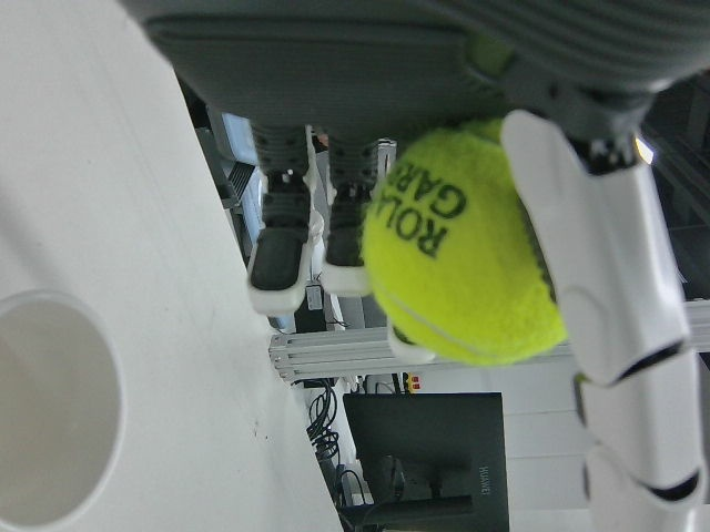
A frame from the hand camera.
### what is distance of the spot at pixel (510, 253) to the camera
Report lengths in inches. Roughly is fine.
4

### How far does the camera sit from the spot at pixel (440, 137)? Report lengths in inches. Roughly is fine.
4

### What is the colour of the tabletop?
The tabletop is white.

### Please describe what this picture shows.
A robotic hand with white and black fingers holds a yellow-green tennis ball beside a white table bearing a round white container, with a black monitor and other equipment in the background.

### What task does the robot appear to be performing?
The robot appears to be grasping and moving a tennis ball.

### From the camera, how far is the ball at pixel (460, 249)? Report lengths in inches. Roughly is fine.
4

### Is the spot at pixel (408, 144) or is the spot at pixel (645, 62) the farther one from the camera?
spot at pixel (408, 144)

